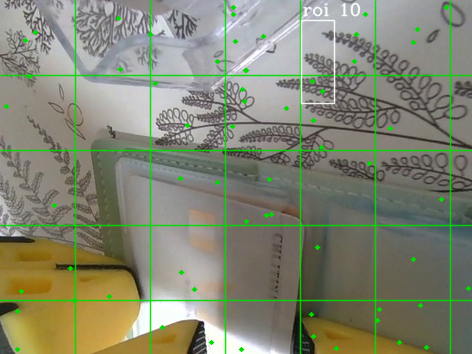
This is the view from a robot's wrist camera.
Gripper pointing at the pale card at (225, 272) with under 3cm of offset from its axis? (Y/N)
Y.
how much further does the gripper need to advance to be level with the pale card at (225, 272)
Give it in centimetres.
1.0cm.
